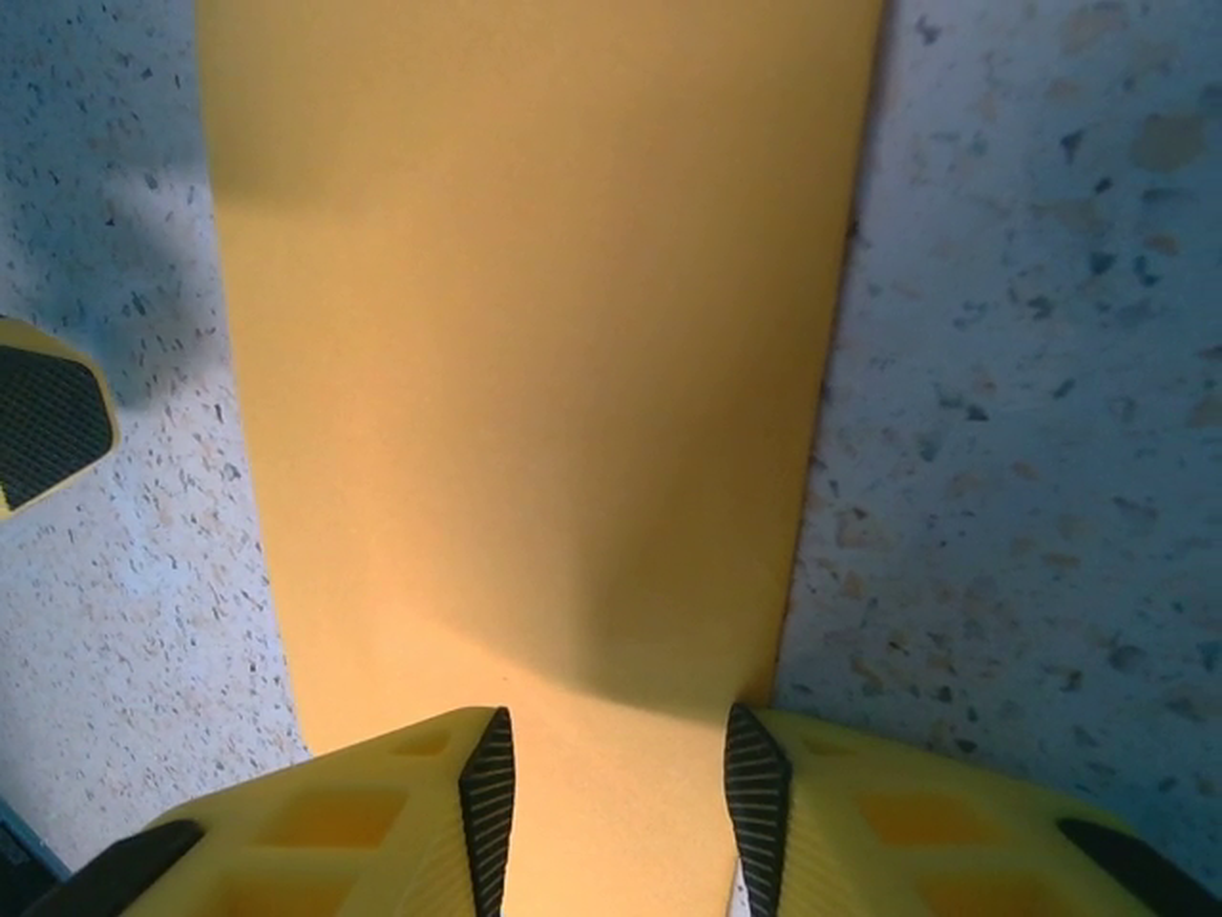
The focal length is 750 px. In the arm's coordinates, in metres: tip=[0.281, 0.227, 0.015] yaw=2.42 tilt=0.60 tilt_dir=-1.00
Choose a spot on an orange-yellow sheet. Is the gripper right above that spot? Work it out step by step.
Orange-yellow sheet: pixel (531, 234)
Spot straight below the gripper: (656, 712)
Offset right in the image ≈ -0.016 m
Offset up in the image ≈ 0.061 m
Image right, in the arm's axes = (cos(yaw), sin(yaw)) = (cos(2.42), sin(2.42)) = (-0.751, 0.661)
Image up, in the arm's axes = (-sin(yaw), cos(yaw)) = (-0.661, -0.751)
Move = offset right * image right + offset up * image up = -0.016 * (-0.751, 0.661) + 0.061 * (-0.661, -0.751) = (-0.028, -0.056) m
Target = tip + move = (0.281, 0.227) + (-0.028, -0.056) = (0.253, 0.171) m
Distance to move = sqrt((-0.028)^2 + (-0.056)^2) = 0.063 m
Lined up (within 0.02 m)? 0.063 >= 0.02, so no
